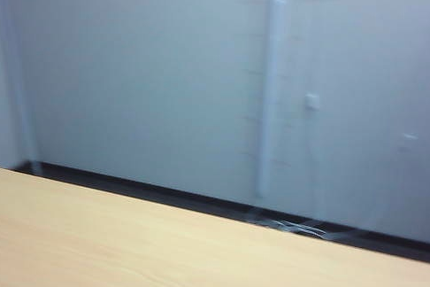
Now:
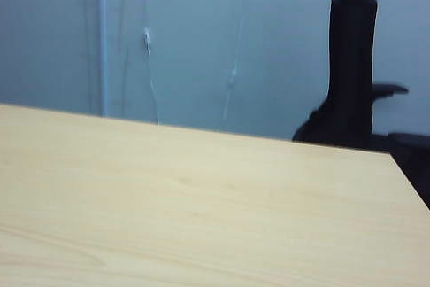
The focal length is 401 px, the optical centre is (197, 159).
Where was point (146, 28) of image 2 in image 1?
[310, 92]
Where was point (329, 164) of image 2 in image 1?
out of view
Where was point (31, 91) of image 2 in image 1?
[195, 149]
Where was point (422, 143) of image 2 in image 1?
out of view
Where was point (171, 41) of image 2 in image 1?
[336, 104]
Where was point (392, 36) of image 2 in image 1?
out of view
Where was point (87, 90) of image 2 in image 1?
[246, 150]
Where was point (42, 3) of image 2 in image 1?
[212, 72]
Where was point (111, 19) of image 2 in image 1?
[274, 84]
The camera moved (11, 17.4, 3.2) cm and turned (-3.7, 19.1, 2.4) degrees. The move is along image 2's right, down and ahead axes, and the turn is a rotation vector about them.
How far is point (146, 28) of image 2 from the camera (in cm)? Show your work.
In image 1: (310, 92)
Lens distortion: small
Corrected for the turn = (310, 92) rotated by (3.7, -19.1, -2.4) degrees = (171, 66)
Disparity in y = 66 − 28 = 38 px
Pixels from centre = 66 − 159 = -93 px
Depth = (focal length × move down − pixels from centre × move ahead) / disparity = (401 × 17.4 − (-93) × 3.2) / 38 = (6977.4 − (-297.6)) / 38 = 7275 / 38 = 191.4 cm
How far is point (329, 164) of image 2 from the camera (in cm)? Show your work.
In image 1: out of view, so can't triangulate
Depth by eye ≈ 68.3 cm
